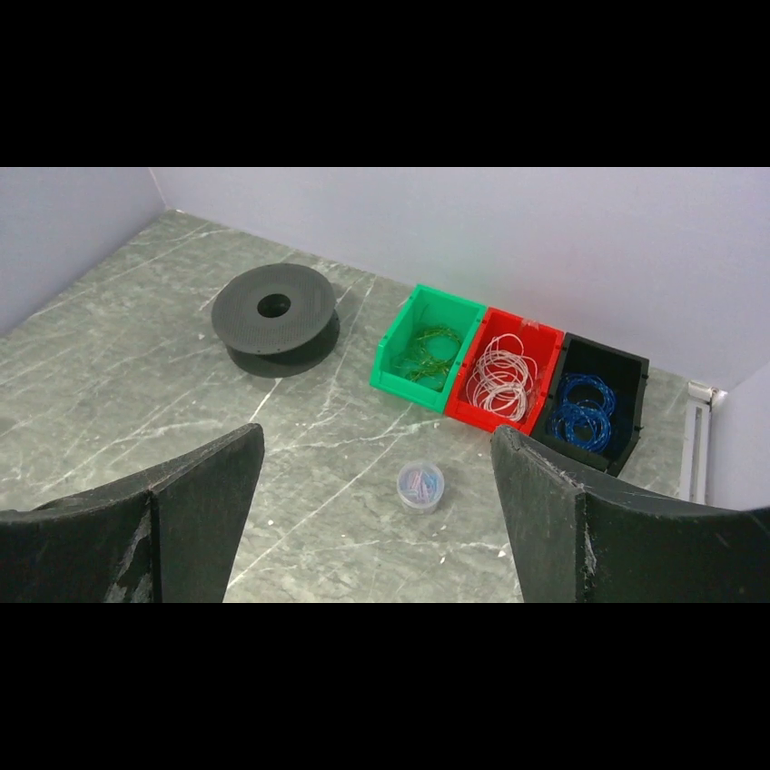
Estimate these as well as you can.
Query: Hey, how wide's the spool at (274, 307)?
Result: It's about 7.3 inches across.
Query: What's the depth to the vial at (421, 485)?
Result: 19.6 inches or so.
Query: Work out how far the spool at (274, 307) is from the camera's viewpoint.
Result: Estimated at 26.1 inches.
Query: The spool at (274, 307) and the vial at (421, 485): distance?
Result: It's about 15.1 inches.
